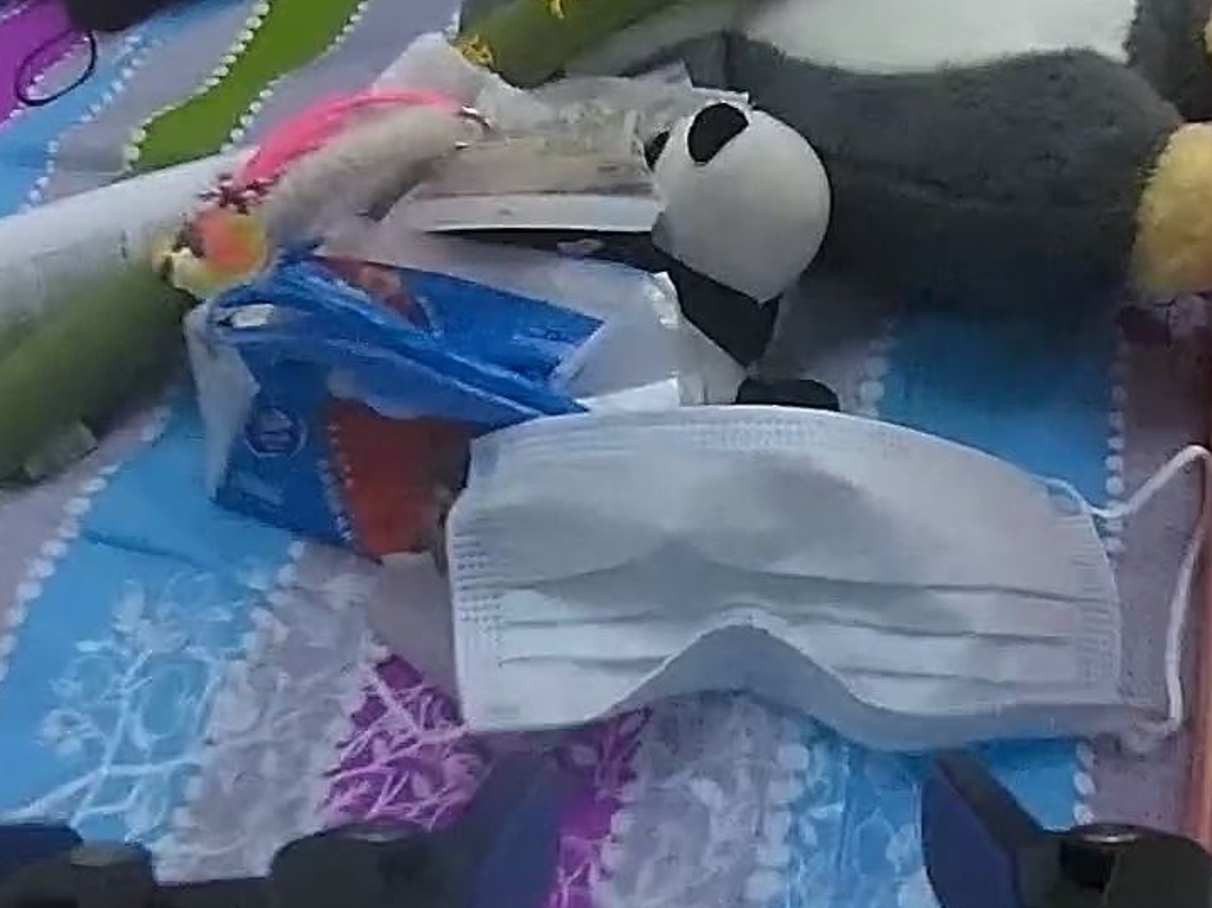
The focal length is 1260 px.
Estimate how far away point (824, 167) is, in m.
0.361
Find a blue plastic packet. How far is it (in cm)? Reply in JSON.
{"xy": [348, 382], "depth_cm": 32.7}
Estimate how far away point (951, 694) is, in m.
0.286
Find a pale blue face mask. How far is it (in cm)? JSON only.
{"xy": [902, 588], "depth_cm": 28.9}
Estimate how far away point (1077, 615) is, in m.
0.299
